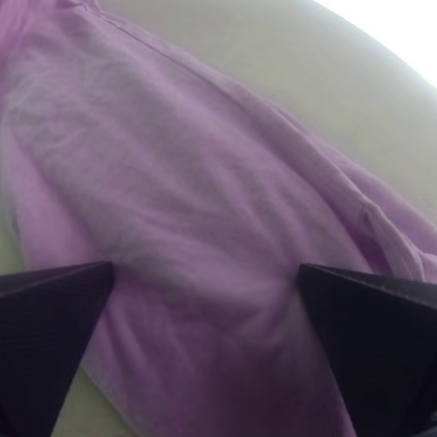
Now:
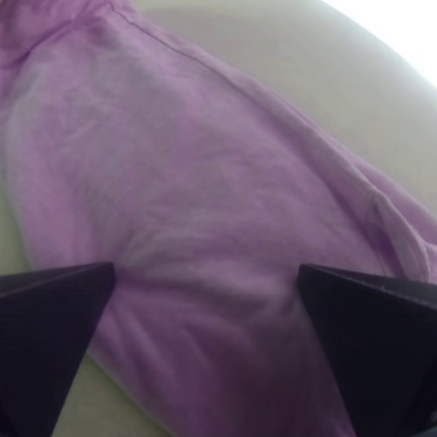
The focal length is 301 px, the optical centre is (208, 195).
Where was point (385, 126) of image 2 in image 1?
[374, 126]
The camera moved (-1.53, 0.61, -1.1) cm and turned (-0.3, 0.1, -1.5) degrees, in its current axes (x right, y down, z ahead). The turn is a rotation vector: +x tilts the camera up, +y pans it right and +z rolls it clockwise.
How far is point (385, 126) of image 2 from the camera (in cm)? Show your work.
Match in image 1: (374, 126)
Lens distortion: too large to triangulate
Depth ≈ 16.4 cm
